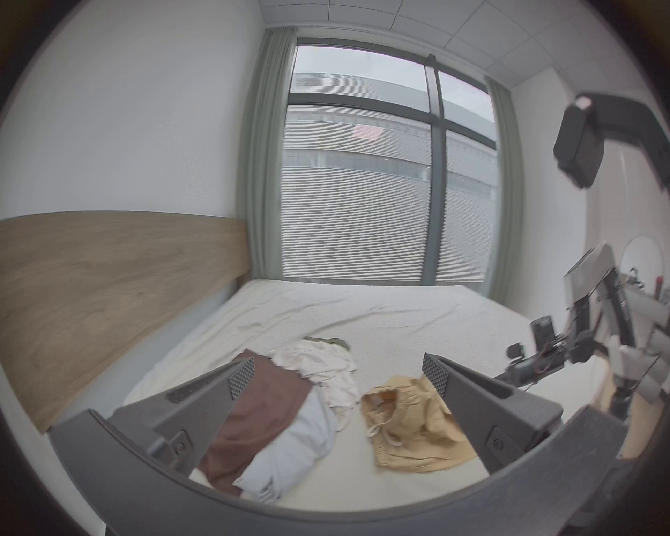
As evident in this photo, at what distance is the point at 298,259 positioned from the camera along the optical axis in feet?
4.965

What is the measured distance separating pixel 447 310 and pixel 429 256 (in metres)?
0.710

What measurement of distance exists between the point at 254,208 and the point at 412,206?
135.8 cm

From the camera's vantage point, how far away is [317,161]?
54.63 inches

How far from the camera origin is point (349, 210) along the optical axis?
1.494 meters

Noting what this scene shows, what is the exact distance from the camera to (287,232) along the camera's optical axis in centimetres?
146.8

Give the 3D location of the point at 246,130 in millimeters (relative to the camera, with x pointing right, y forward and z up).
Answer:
(-696, 1106, 1067)

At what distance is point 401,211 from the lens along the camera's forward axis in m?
1.543

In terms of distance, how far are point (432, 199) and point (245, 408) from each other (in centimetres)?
189.3

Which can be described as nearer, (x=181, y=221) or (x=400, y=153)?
(x=181, y=221)

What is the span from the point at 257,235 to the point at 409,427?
1381 millimetres

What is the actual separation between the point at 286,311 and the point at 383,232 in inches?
42.82

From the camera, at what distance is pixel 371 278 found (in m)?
1.621

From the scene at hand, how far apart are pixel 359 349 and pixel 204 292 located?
75.6 cm

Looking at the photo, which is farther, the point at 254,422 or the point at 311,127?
the point at 311,127

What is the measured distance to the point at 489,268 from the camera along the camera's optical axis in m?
1.541

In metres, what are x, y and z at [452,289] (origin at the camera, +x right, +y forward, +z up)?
(1.055, 1.456, -0.194)

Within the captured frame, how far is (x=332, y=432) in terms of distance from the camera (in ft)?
1.035

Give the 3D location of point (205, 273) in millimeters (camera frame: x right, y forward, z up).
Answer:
(-636, 762, -25)

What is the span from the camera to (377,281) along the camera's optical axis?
1638 millimetres

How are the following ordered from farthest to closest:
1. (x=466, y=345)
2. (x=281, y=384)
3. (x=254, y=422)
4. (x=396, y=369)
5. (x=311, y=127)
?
(x=311, y=127) > (x=466, y=345) > (x=396, y=369) > (x=281, y=384) > (x=254, y=422)

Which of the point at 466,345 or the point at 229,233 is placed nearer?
the point at 466,345

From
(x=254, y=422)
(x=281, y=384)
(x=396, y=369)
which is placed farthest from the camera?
(x=396, y=369)
